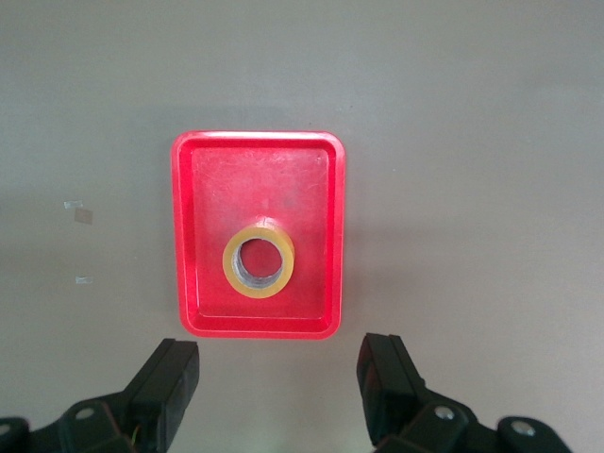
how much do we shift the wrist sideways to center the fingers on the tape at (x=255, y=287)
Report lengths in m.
Left by 0.06 m.
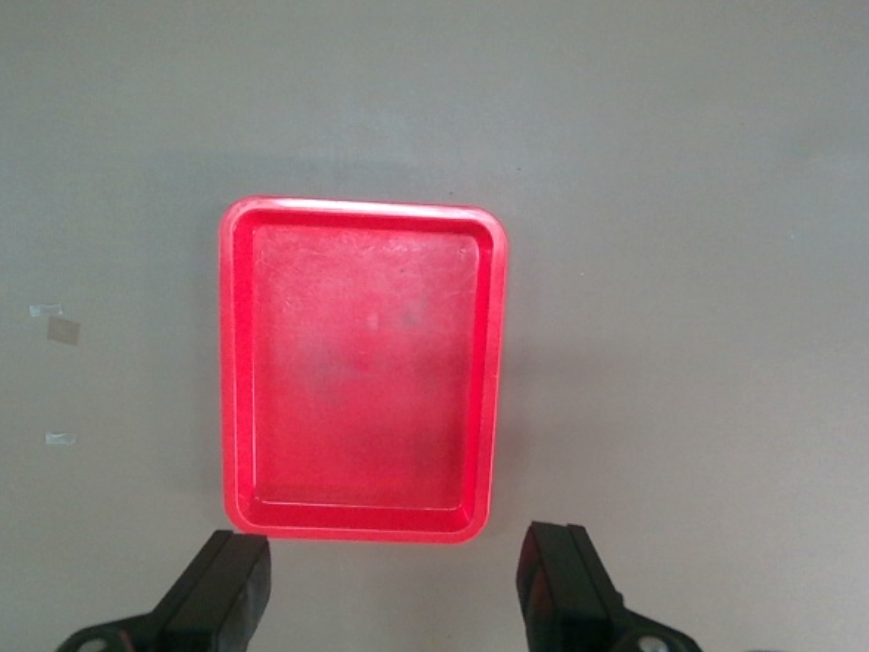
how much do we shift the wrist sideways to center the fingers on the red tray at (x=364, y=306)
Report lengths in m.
Left by 0.06 m.
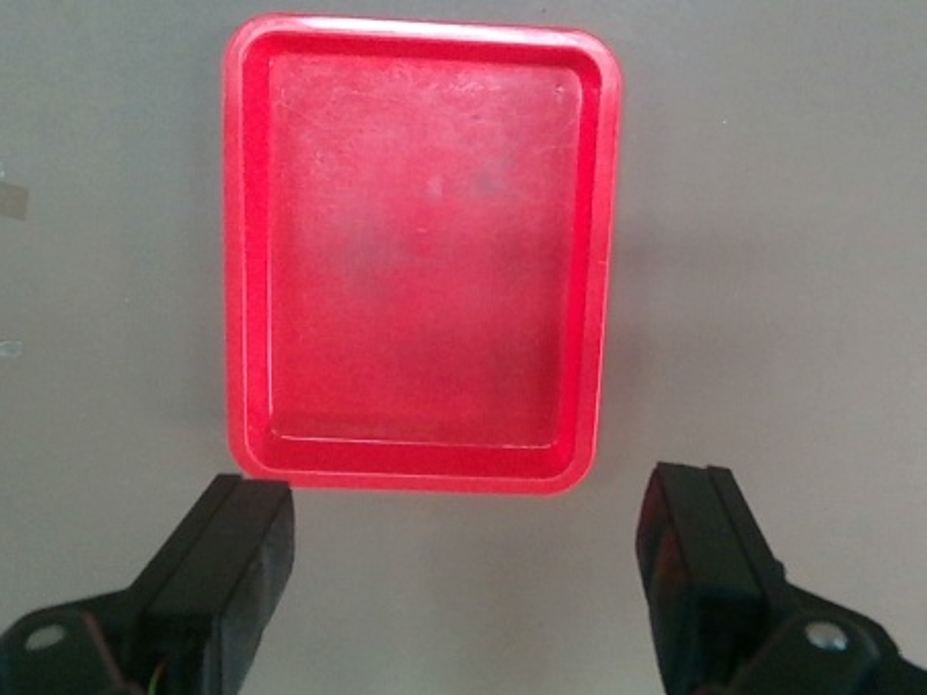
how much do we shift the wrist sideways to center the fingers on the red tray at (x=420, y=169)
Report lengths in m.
Left by 0.06 m.
